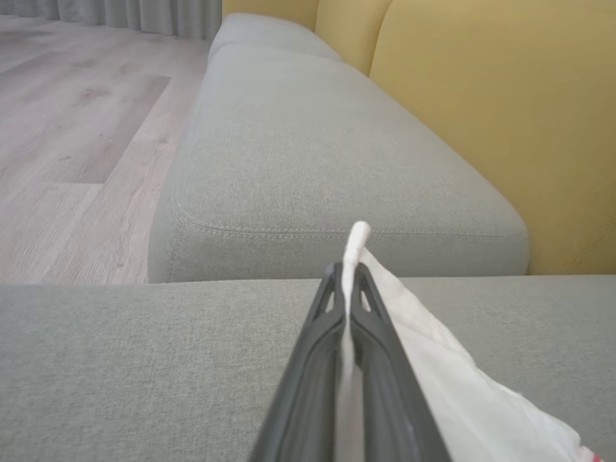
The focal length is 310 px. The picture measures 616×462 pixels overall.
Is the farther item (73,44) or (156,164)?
(73,44)

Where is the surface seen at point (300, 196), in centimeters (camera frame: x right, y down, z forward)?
(-0.8, -4.3, 39.8)

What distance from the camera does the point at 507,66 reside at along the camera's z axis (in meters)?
0.593

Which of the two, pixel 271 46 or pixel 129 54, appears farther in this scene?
pixel 129 54

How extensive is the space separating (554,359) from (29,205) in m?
1.116

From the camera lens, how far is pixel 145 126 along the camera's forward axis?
1.348m

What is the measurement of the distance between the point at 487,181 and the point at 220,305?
21.88 inches

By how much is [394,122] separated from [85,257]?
75.5 centimetres

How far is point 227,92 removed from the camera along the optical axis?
2.221ft

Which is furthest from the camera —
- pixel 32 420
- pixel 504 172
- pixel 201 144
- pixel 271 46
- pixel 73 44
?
pixel 73 44

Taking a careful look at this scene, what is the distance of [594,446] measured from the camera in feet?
0.507

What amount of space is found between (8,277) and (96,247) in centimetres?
16.5

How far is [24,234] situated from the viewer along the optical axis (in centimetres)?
78.0

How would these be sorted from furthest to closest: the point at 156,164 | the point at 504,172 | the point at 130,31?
the point at 130,31, the point at 156,164, the point at 504,172

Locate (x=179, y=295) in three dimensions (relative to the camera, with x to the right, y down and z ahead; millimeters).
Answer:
(-91, 47, 234)

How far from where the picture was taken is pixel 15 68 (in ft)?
5.499

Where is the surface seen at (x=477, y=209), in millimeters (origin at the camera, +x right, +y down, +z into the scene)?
(258, -33, 451)

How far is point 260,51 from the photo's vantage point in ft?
3.491

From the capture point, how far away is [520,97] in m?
0.558

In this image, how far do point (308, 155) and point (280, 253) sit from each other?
171 millimetres

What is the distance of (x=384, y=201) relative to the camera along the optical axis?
0.418m

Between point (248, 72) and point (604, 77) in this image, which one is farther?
point (248, 72)

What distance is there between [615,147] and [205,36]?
342.4 cm
